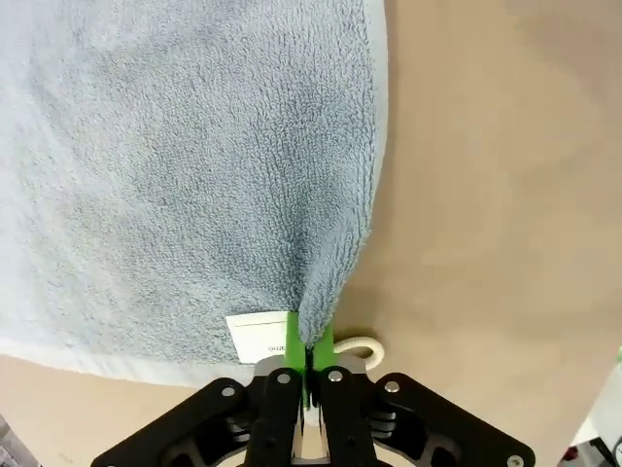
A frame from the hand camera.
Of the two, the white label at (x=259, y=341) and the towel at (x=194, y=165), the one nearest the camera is the towel.
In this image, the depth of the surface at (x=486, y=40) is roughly 0.108 m.
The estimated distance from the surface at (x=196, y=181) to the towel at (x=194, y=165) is 0.007 m.
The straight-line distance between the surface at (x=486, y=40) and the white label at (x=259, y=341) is 0.169 m.
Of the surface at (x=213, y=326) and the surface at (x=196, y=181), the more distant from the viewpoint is the surface at (x=213, y=326).
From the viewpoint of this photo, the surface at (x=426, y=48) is 0.113 m away.
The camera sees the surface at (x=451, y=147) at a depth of 0.126 m.
